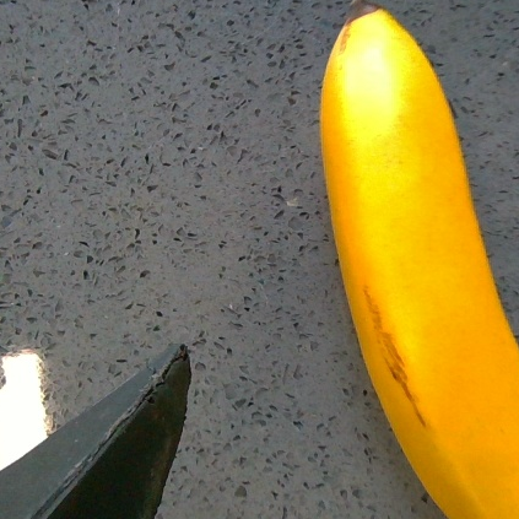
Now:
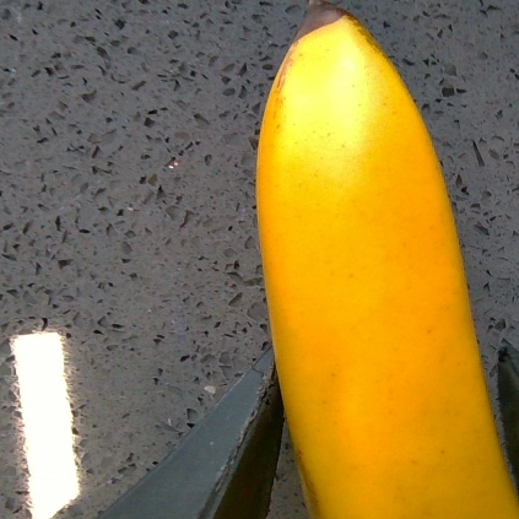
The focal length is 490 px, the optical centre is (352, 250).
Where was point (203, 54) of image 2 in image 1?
[252, 37]
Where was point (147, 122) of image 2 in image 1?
[212, 85]
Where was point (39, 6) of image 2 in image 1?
[134, 2]
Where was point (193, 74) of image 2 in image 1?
[245, 51]
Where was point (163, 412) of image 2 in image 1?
[226, 299]
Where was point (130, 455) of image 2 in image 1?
[201, 331]
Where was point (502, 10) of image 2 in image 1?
[466, 7]
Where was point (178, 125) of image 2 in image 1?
[235, 88]
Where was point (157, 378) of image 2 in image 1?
[221, 273]
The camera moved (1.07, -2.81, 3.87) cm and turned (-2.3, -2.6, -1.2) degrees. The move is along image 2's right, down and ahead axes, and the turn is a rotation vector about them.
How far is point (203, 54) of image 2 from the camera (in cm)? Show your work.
Same point in image 1: (252, 37)
Lens distortion: small
With the camera's turn undone = (252, 37) rotated by (2.3, 2.6, 1.2) degrees = (278, 13)
Parallax in x = 278 - 203 = 75 px
Pixels from centre = 278 - 352 = -74 px
Depth = (focal length * move right - pixels from centre * move ahead) / parallax = (490 * 1.07 - (-74) * 3.87) / 75 = (524.3 - (-286.38)) / 75 = 810.68 / 75 = 10.8 cm
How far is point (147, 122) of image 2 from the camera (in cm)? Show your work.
Same point in image 1: (212, 85)
Lens distortion: small
With the camera's turn undone = (212, 85) rotated by (2.3, 2.6, 1.2) degrees = (238, 62)
Parallax in x = 238 - 147 = 91 px
Pixels from centre = 238 - 352 = -114 px
Depth = (focal length * move right - pixels from centre * move ahead) / parallax = (490 * 1.07 - (-114) * 3.87) / 91 = (524.3 - (-441.18)) / 91 = 965.48 / 91 = 10.6 cm
